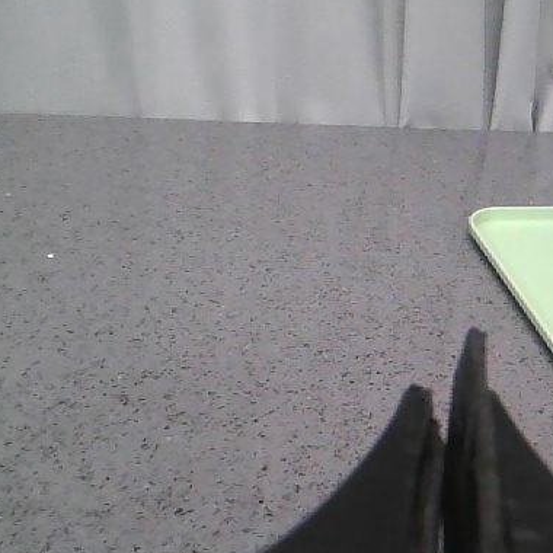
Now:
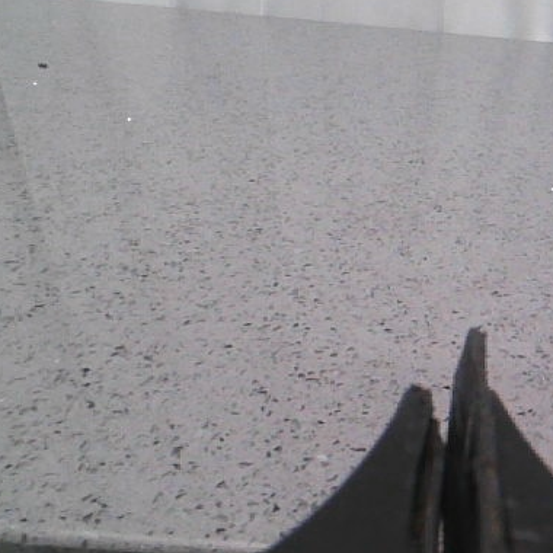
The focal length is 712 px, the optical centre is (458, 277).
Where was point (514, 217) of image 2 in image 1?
[200, 394]
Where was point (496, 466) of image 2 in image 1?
on the gripper
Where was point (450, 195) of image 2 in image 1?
[133, 374]
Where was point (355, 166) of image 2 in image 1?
[28, 347]
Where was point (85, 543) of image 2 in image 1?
out of view
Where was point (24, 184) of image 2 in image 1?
out of view
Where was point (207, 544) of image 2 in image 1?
out of view
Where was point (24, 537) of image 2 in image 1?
out of view
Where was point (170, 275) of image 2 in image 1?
out of view
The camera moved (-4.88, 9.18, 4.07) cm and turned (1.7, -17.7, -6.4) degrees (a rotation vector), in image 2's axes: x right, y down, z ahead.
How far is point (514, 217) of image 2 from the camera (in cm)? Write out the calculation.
In image 1: (200, 394)
Lens distortion: small
Corrected for the turn = (200, 394) rotated by (-1.7, 17.7, 6.4) degrees = (418, 392)
Parallax in y = 392 - 217 = 175 px
Pixels from centre = 392 - 277 = 115 px
Depth = (focal length · move down - pixels from centre · move ahead) / parallax = (712 · 9.18 - 115 · 4.07) / 175 = (6536.16 - 468.05) / 175 = 6068.11 / 175 = 34.7 cm
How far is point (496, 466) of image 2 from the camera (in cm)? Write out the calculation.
In image 1: it moves with the camera, so can't triangulate
Depth by eye ≈ 8.5 cm
